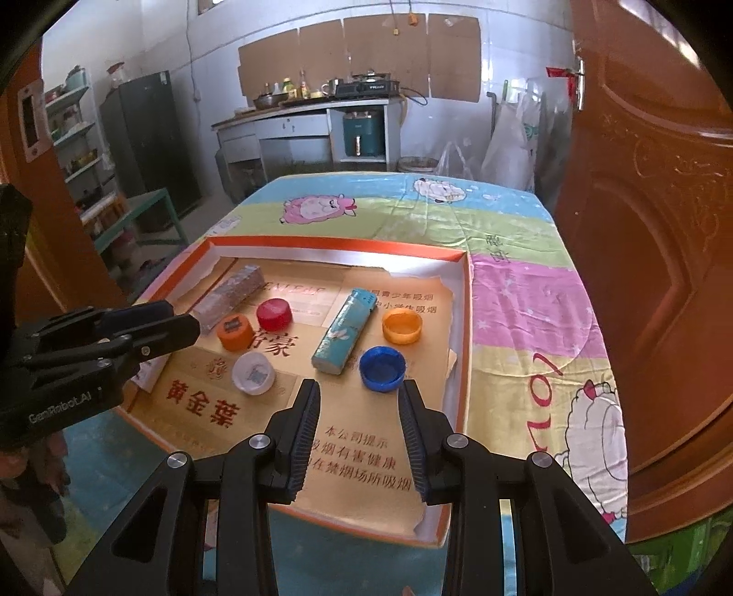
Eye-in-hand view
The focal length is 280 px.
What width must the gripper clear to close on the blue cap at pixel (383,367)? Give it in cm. 3.1 centimetres
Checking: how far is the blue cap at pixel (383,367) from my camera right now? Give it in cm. 18.6 centimetres
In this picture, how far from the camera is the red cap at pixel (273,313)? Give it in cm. 22.5 centimetres
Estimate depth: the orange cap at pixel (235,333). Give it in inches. 8.3 inches
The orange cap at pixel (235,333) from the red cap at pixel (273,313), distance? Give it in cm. 3.6 centimetres
